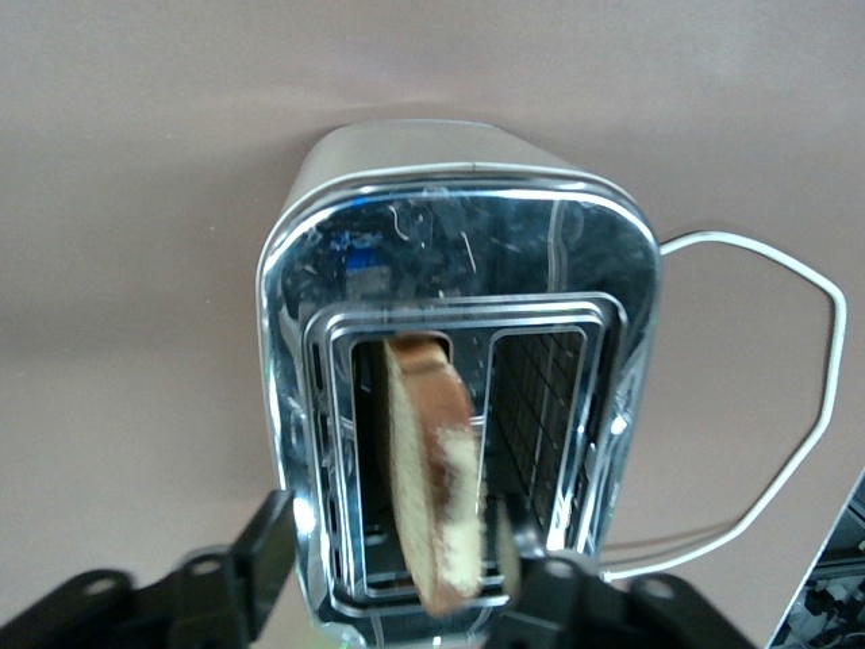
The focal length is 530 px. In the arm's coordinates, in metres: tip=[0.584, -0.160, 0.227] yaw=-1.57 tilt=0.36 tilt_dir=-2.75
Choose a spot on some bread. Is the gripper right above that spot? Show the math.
Bread: pixel (433, 475)
Where the gripper would land: (391, 438)
Offset right in the picture: about 0.011 m
Offset up in the picture: about 0.006 m (measured in the arm's xy plane; from this camera angle, the point appears below the landing spot)
Picture right, in the arm's axes = (cos(yaw), sin(yaw)) = (cos(-1.57), sin(-1.57)) = (0.001, -1.000)
Picture up, in the arm's axes = (-sin(yaw), cos(yaw)) = (1.000, 0.001)
Move = offset right * picture right + offset up * picture up = 0.011 * (0.001, -1.000) + 0.006 * (1.000, 0.001) = (0.006, -0.011) m
New position = tip + move = (0.584, -0.160) + (0.006, -0.011) = (0.590, -0.171) m
Distance to move = sqrt(0.006^2 + (-0.011)^2) = 0.013 m
Lined up (within 0.02 m)? 0.013 < 0.02, so yes
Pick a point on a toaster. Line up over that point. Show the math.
Toaster: pixel (461, 271)
Where the gripper would land: (391, 438)
Offset right in the picture: about 0.027 m
Offset up in the picture: about 0.064 m
Picture right, in the arm's axes = (cos(yaw), sin(yaw)) = (cos(-1.57), sin(-1.57)) = (0.001, -1.000)
Picture up, in the arm's axes = (-sin(yaw), cos(yaw)) = (1.000, 0.001)
Move = offset right * picture right + offset up * picture up = 0.027 * (0.001, -1.000) + 0.064 * (1.000, 0.001) = (0.064, -0.027) m
New position = tip + move = (0.584, -0.160) + (0.064, -0.027) = (0.648, -0.187) m
Distance to move = sqrt(0.064^2 + (-0.027)^2) = 0.069 m
Lined up before moving (within 0.02 m)? 0.069 >= 0.02, so no
